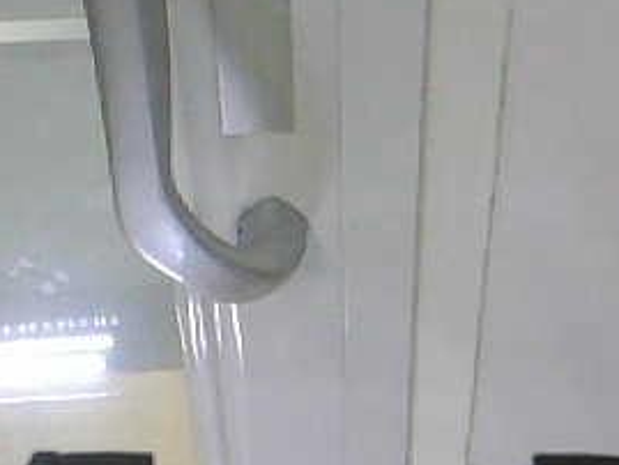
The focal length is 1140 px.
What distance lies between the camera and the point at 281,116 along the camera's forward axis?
0.417 m

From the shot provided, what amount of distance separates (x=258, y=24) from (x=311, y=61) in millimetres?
26

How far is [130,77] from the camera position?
0.356 metres

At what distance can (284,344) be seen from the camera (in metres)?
0.494

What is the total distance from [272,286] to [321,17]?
106mm

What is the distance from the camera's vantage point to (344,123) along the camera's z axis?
427mm

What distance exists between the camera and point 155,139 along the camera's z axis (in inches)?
14.62

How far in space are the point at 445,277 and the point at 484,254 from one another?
0.020 metres

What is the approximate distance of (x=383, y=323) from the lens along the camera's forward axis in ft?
1.641

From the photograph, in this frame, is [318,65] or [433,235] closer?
[318,65]

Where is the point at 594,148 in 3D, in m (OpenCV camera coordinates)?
(0.112, -0.033, 0.446)

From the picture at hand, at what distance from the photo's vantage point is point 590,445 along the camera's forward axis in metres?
0.558

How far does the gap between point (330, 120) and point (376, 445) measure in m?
0.196

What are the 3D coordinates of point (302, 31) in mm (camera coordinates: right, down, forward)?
(-2, -70, 399)

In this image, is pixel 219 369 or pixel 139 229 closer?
pixel 139 229

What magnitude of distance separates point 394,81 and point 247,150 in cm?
6.0

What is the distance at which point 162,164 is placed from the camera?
377 millimetres

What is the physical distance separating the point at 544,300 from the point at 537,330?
0.018m

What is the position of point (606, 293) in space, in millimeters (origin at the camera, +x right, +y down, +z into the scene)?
(130, 27, 497)

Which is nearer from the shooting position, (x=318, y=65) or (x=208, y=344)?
(x=318, y=65)

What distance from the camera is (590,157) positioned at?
0.449 m
